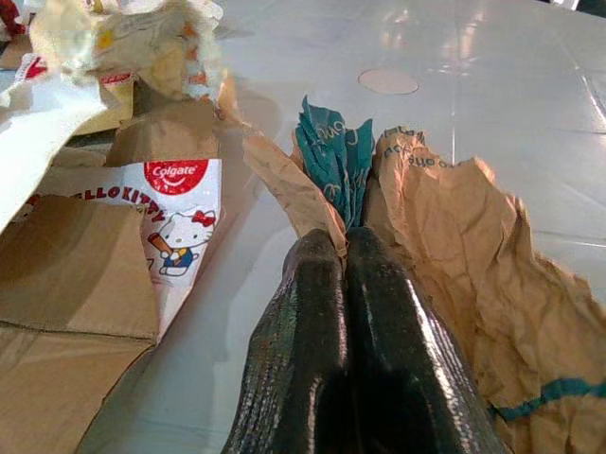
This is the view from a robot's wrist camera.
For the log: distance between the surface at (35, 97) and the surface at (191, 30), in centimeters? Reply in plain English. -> Measured point to point, the surface at (35, 97) and the surface at (191, 30) are 9.2 cm apart.
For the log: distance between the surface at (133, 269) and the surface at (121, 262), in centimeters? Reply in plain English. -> Measured point to point, the surface at (133, 269) and the surface at (121, 262) are 0.6 cm apart.
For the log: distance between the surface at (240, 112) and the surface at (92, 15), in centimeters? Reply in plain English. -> Measured point to point, the surface at (240, 112) and the surface at (92, 15) are 9.5 cm apart.
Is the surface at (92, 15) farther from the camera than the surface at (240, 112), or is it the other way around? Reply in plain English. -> Comparing the surface at (240, 112) and the surface at (92, 15), the more distant object is the surface at (240, 112).
